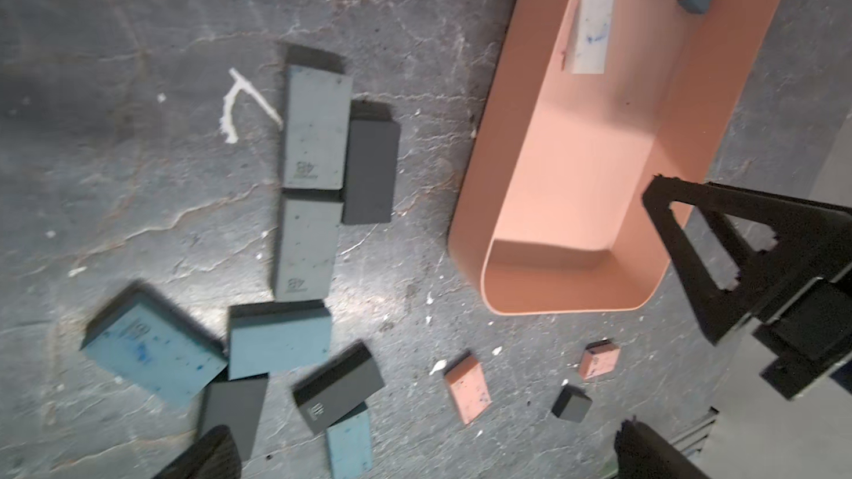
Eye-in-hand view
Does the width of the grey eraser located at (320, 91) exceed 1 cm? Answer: yes
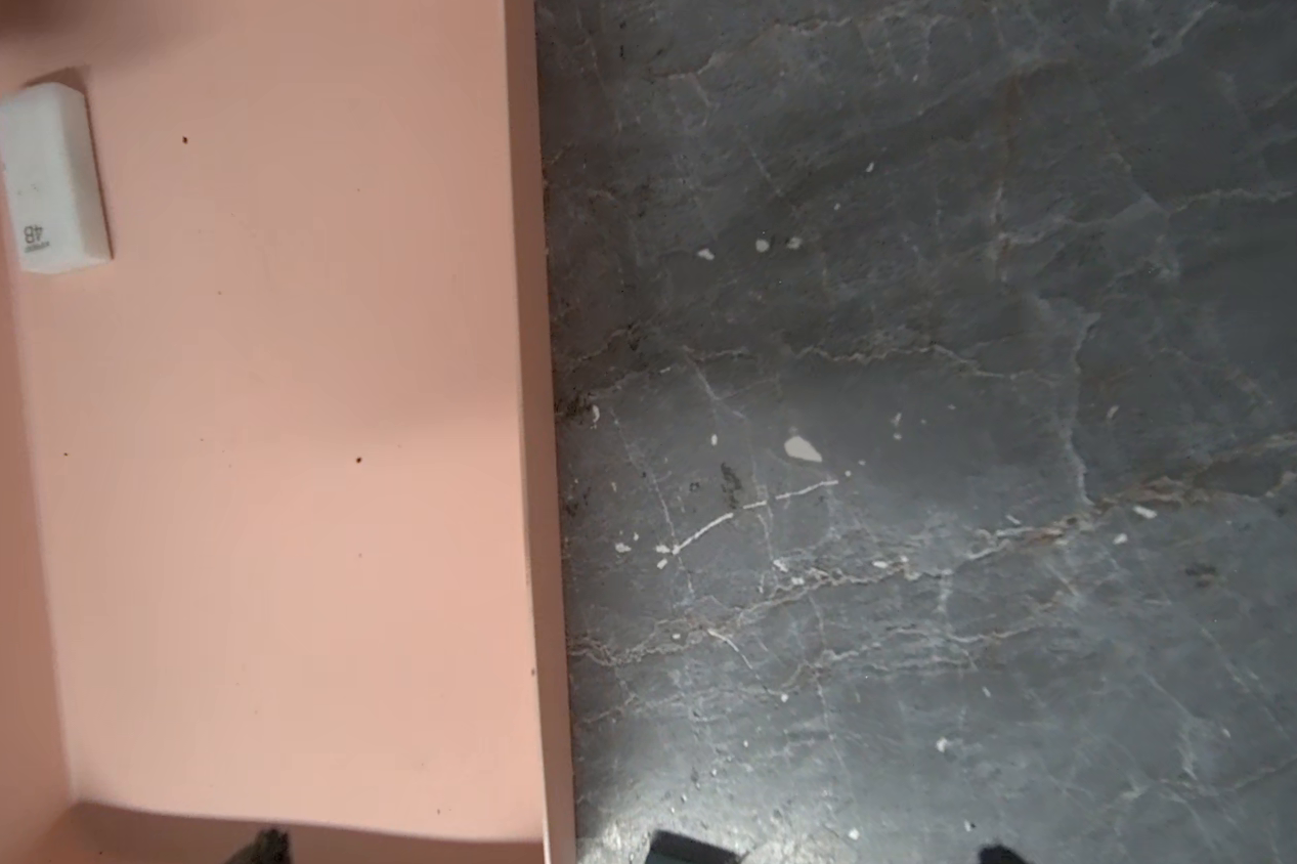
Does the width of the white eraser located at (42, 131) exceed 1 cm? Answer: yes
